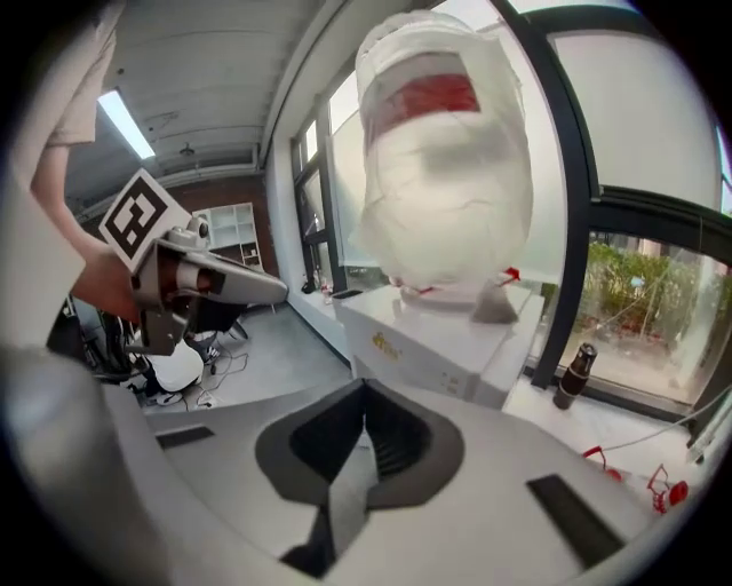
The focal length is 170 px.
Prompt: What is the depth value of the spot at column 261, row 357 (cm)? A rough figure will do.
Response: That's 153 centimetres.

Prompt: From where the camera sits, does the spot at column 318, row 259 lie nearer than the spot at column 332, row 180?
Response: no

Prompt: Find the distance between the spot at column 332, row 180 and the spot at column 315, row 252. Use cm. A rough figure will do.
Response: About 104 centimetres apart.

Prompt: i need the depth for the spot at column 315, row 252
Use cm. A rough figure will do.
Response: About 227 centimetres from the camera.

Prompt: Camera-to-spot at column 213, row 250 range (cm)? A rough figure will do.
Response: That's 219 centimetres.

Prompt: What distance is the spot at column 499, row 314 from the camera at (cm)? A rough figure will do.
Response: Roughly 17 centimetres from the viewpoint.

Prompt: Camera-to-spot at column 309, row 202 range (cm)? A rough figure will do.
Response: 205 centimetres, roughly.

